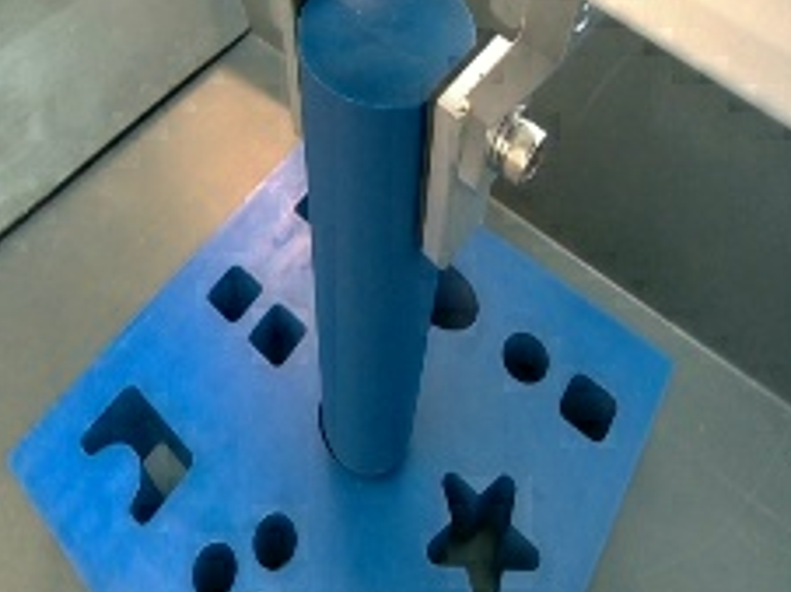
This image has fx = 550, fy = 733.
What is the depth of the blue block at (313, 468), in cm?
24.0
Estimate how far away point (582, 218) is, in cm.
34.1
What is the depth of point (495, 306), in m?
0.280
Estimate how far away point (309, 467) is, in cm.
24.3
